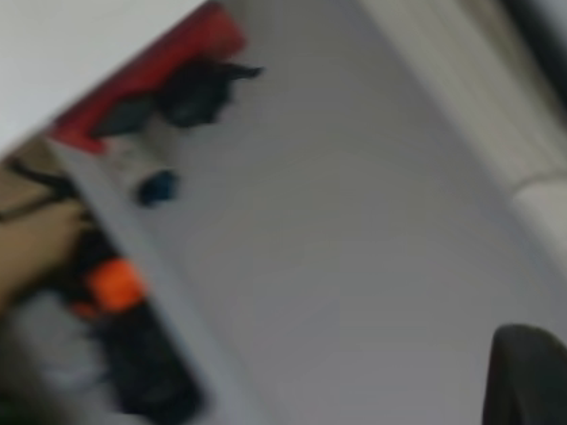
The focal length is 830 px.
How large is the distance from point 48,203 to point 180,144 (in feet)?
4.522

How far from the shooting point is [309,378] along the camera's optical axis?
4.523 feet

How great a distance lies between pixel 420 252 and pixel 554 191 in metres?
0.265

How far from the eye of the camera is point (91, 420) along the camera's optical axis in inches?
129.50

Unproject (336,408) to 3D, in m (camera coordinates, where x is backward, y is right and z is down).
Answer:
(-1.367, 0.086, 0.320)

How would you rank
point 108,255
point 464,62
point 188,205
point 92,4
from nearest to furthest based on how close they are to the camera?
point 92,4 < point 464,62 < point 188,205 < point 108,255

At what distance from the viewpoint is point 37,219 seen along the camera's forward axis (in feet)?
9.465

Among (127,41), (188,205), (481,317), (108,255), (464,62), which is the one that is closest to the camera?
(127,41)

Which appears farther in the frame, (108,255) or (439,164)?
(108,255)

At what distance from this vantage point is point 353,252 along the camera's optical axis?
136.5 centimetres

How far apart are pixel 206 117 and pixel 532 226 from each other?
548 mm

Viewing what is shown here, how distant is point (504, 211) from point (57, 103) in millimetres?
836

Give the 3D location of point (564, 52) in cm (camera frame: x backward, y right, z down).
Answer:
(-108.6, 36.4, -20.8)

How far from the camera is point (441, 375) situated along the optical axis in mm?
1328

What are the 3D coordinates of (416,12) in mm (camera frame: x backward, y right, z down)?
(-1157, 184, -278)

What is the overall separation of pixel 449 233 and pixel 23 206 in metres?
1.721

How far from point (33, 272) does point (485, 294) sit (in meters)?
2.421

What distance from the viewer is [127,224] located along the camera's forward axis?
1.460 m

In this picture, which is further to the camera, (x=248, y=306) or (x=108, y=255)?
(x=108, y=255)

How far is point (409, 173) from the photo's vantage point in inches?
52.95

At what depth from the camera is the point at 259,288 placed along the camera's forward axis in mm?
1403

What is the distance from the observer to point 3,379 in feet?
11.097

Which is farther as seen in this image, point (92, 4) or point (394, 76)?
point (394, 76)
